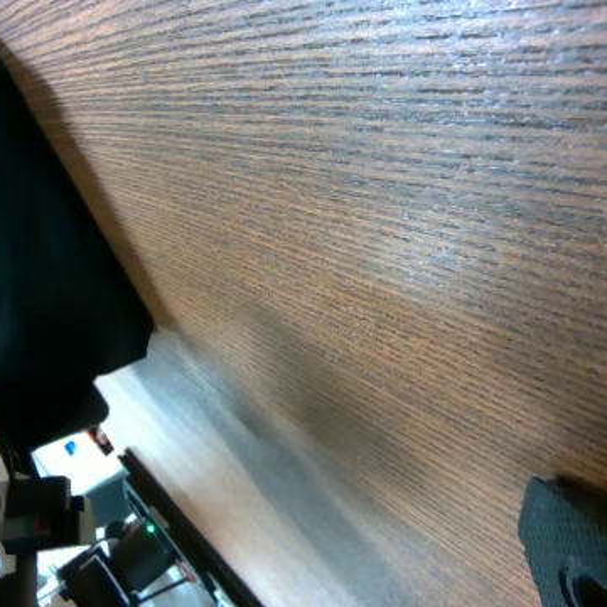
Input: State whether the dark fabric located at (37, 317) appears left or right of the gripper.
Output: left
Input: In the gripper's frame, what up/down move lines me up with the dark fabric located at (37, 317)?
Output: Down 3.5 centimetres
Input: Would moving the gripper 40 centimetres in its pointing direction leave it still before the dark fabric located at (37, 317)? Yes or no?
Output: No
